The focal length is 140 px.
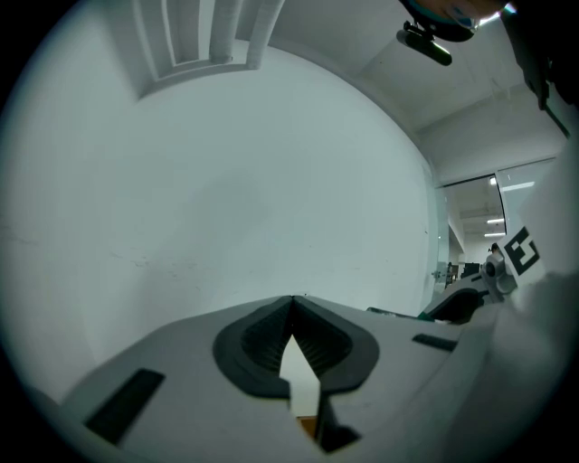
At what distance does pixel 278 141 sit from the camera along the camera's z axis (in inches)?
20.68

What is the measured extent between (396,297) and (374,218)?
0.612m

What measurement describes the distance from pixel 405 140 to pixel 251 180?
5.770 ft

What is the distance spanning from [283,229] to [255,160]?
288mm

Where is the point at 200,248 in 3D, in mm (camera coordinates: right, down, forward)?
(-295, 60, 397)

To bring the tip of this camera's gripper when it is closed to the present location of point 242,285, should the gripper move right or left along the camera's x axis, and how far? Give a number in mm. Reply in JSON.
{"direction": "left", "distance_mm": 175}

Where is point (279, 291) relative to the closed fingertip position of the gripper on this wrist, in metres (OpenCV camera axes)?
(-0.051, 0.177, 0.371)

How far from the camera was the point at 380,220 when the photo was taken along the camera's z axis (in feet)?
2.362

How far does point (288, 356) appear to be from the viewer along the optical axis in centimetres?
36.1

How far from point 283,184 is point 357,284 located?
1.938ft

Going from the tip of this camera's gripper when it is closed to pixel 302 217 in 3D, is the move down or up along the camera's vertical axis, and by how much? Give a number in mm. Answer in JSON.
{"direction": "up", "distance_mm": 103}

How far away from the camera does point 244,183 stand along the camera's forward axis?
46.6 centimetres

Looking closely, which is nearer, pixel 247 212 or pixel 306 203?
pixel 247 212

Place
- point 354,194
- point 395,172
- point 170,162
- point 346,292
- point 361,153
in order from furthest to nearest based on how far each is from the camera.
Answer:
1. point 395,172
2. point 361,153
3. point 354,194
4. point 346,292
5. point 170,162

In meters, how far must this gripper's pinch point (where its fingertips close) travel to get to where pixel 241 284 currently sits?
0.394

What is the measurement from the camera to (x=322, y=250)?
0.559 metres

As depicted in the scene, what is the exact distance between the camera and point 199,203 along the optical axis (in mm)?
405

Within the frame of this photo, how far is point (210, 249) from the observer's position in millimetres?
409

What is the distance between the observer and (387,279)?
0.718 m

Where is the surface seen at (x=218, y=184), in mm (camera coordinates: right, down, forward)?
(-252, -158, 432)

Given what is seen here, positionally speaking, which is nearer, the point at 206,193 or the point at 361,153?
the point at 206,193

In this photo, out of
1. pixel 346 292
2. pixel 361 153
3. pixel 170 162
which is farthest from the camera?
pixel 361 153

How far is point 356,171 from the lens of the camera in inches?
26.83

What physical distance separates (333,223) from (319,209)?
0.300ft

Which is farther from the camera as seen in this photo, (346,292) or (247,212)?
(346,292)

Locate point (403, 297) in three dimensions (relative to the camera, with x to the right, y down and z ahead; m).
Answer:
(0.852, 0.518, 0.796)

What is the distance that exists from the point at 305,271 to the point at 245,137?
0.592 metres
